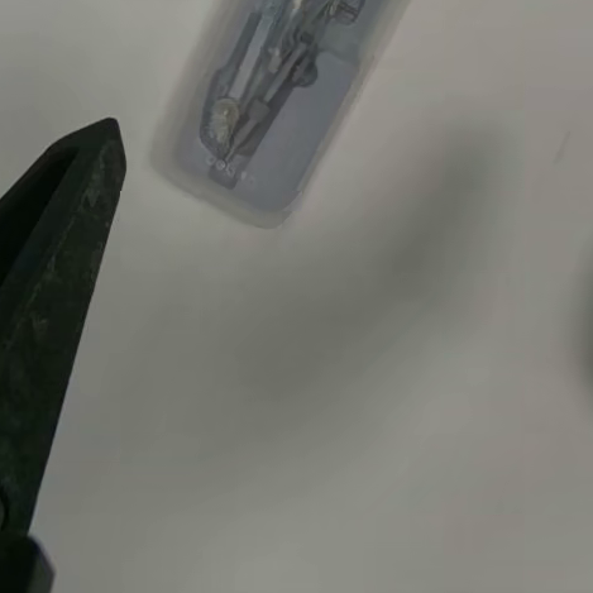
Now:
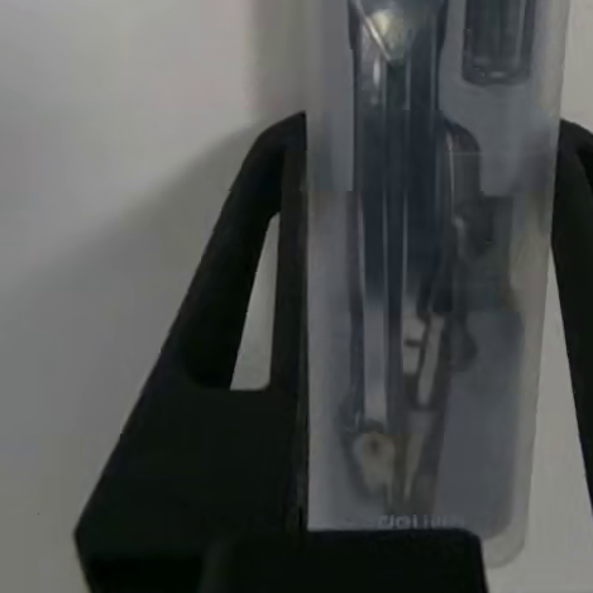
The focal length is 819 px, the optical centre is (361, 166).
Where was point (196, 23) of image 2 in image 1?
out of view
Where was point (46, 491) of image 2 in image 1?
[126, 183]
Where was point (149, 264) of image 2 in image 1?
[214, 32]
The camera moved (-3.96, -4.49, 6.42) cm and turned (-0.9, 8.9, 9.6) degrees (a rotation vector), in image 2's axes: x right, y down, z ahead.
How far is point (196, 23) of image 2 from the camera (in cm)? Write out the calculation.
Same point in image 1: out of view, so can't triangulate
Estimated depth ≈ 12.5 cm
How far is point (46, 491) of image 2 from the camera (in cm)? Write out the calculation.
Same point in image 1: (126, 183)
Lens distortion: small
Corrected for the turn = (126, 183) rotated by (0.9, -8.9, -9.6) degrees = (-13, 223)
Disparity in y = 223 - 491 = -268 px
Pixels from centre = 223 - 166 = 57 px
Depth = (focal length · move down - pixels from centre · move ahead) / disparity = (819 · (-4.49) - 57 · 6.42) / (-268) = (-3677.31 - 365.94) / (-268) = -4043.25 / (-268) = 15.1 cm
